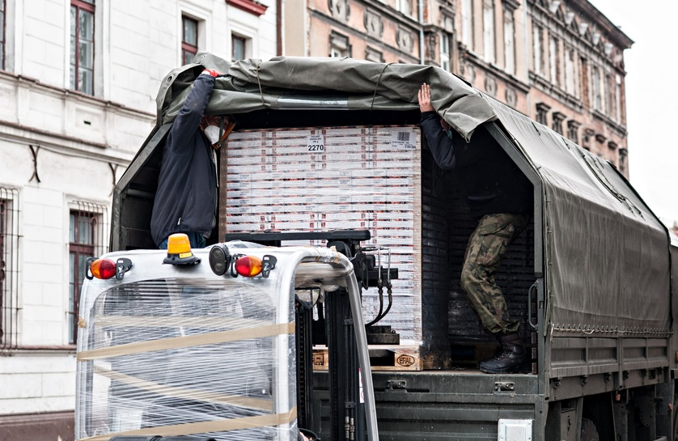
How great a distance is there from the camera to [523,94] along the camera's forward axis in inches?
1594

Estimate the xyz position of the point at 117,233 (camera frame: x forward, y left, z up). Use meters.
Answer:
(8.63, 1.51, -0.09)

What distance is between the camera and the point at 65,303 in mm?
18534

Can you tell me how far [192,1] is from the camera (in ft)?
73.8

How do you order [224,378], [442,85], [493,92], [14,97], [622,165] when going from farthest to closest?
[622,165]
[493,92]
[14,97]
[442,85]
[224,378]

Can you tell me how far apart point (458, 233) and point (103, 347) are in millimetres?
4101

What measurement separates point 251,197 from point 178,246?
9.37ft

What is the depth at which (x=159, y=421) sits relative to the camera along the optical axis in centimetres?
609

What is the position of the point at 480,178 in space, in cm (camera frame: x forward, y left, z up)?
(916, -102, 31)

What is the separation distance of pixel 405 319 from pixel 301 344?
151 centimetres

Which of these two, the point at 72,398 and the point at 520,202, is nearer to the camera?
the point at 520,202

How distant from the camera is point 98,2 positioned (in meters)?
20.0

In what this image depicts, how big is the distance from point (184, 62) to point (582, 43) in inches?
1139

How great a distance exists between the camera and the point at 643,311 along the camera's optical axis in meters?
11.6

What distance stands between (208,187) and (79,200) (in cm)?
1071

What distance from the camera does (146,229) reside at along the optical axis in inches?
355

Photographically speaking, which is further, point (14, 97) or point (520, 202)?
point (14, 97)

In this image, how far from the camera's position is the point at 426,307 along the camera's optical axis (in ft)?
29.1

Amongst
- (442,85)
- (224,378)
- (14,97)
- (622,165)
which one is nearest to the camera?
(224,378)

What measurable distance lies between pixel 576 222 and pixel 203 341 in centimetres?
371

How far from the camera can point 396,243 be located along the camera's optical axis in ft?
28.2

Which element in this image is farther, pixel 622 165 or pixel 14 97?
pixel 622 165

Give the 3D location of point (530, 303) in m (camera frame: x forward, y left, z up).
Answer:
(8.20, -1.24, -0.54)
